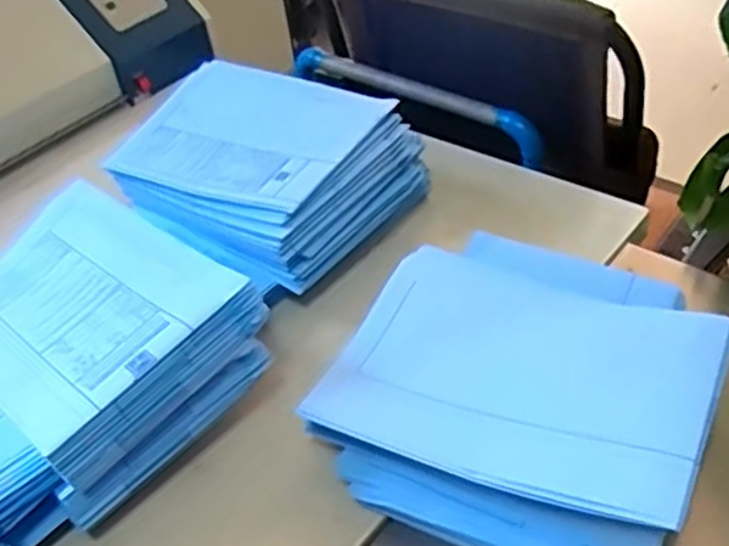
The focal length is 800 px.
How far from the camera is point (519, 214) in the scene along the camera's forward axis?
1018 millimetres

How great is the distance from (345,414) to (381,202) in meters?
0.308

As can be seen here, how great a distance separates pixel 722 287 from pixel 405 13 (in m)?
0.555

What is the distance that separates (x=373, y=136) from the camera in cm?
87.8

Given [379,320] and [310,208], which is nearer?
[379,320]

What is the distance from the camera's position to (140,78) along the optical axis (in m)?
1.259

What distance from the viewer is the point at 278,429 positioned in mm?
747

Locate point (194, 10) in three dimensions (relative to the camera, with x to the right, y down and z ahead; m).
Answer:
(-0.270, -0.417, 1.304)

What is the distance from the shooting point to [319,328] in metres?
0.854

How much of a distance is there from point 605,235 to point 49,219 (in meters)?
0.617

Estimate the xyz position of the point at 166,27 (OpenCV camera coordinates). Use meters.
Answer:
(-0.308, -0.382, 1.280)

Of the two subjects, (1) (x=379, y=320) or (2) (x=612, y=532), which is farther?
(1) (x=379, y=320)

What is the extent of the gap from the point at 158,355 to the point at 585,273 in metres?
0.398

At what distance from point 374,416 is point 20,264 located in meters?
0.397

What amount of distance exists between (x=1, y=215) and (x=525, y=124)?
2.390 feet

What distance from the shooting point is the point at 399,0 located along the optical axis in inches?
43.55

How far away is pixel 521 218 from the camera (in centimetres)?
101.0

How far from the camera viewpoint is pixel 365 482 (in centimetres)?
65.5

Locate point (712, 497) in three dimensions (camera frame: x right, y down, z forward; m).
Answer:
(0.509, 0.329, 1.144)

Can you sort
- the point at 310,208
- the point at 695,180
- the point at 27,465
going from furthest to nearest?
the point at 695,180 > the point at 310,208 > the point at 27,465

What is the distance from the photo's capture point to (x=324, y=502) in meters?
0.681

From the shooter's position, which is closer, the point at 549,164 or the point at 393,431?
the point at 393,431

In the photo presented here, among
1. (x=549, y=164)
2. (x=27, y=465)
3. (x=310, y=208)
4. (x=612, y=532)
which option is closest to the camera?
(x=612, y=532)
